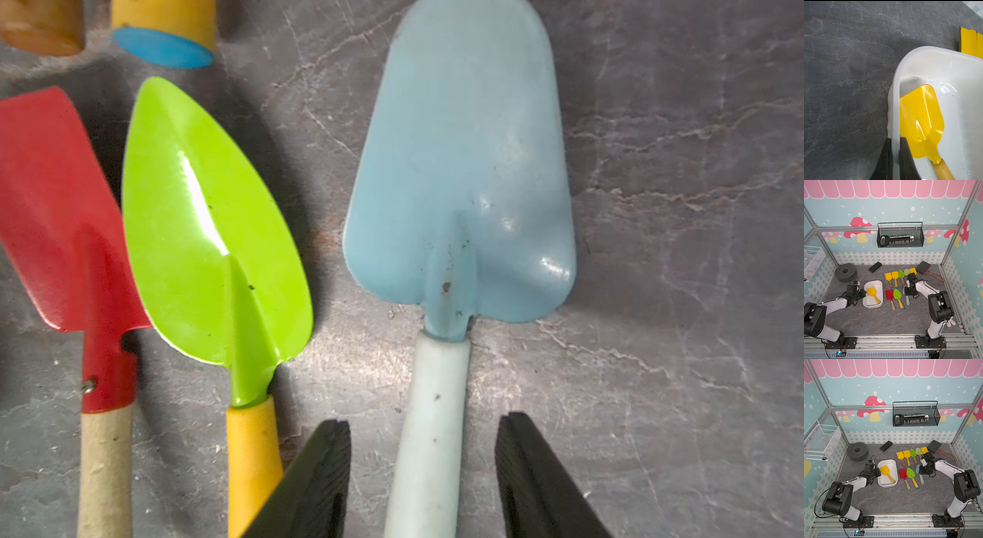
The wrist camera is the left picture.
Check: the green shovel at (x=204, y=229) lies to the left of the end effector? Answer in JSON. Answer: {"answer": true}
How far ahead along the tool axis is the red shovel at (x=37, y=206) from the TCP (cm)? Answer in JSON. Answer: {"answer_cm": 8.2}
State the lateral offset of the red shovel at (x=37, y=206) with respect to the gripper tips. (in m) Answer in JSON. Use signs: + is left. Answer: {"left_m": 0.161}
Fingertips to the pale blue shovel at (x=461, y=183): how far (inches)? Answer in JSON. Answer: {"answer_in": 2.6}
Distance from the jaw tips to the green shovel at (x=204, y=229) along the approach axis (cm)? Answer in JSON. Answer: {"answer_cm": 6.5}
